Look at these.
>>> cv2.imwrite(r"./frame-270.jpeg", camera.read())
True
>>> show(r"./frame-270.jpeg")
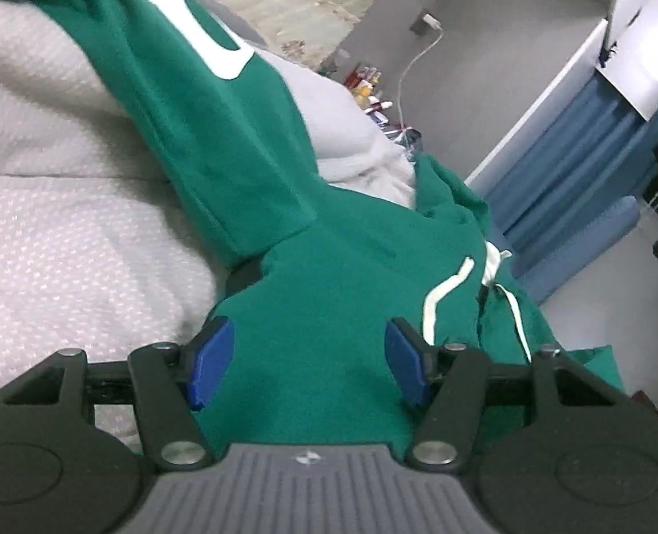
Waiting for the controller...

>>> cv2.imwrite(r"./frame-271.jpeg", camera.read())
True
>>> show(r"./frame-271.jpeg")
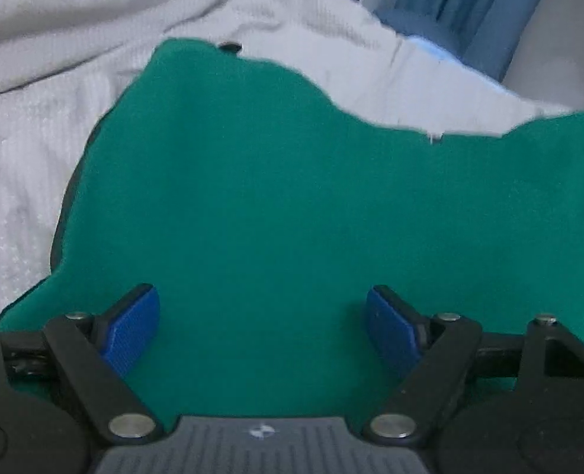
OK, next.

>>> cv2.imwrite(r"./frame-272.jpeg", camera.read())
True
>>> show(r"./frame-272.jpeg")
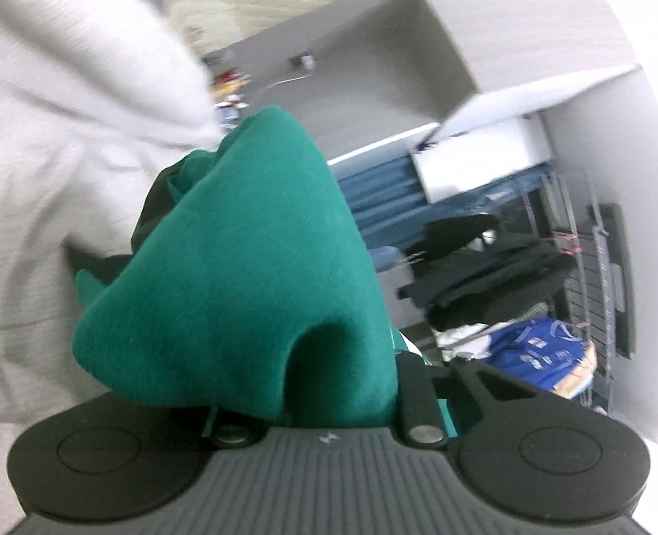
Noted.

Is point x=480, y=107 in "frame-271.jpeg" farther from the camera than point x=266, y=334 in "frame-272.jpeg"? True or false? True
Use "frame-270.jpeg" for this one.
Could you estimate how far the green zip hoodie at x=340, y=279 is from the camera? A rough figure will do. 0.30 metres
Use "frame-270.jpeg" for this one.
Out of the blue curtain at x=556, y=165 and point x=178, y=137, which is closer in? Point x=178, y=137
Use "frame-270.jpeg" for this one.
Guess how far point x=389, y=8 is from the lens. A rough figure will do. 1.08 metres
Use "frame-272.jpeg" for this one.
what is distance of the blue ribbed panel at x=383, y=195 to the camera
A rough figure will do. 2.01 metres
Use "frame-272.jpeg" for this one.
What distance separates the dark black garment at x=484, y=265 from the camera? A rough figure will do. 1.28 metres
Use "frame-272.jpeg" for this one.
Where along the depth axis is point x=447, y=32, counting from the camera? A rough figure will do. 0.79 metres
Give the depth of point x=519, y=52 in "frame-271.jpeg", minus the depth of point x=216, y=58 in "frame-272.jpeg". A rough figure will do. 0.89 metres
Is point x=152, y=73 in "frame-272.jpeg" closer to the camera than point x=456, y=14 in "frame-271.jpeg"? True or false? True
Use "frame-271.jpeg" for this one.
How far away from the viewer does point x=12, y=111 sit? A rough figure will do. 0.26 metres
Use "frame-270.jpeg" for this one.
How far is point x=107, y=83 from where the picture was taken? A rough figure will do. 0.23 metres
